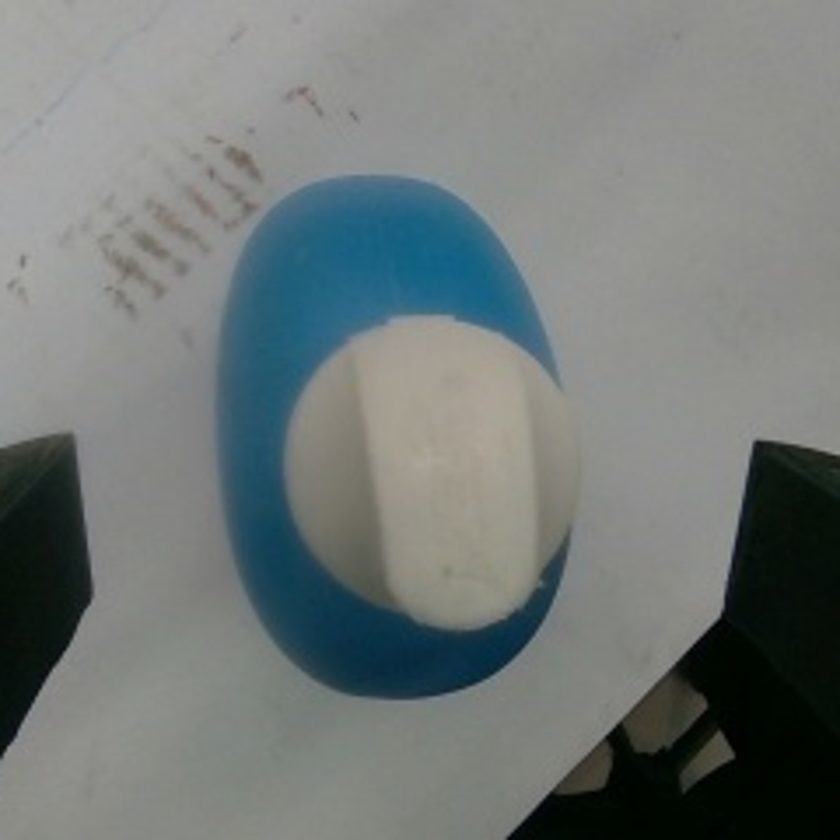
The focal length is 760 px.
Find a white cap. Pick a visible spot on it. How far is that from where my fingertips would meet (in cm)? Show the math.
Where the fingertips would meet: pixel (398, 464), depth ≈ 11.2 cm
White cap: pixel (428, 467), depth ≈ 7.3 cm
Ahead = object depth − fingertip depth = 7.3 − 11.2 = -3.9 cm
Right of the fingertips ≈ -0.1 cm
Down from the fingertips ≈ -0.2 cm
Straight-line distance = √(ahead² + right² + down²) = √((-3.9)² + (-0.1)² + (-0.2)²) = 3.9 cm
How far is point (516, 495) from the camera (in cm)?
7.3
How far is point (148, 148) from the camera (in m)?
0.27
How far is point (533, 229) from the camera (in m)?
0.28
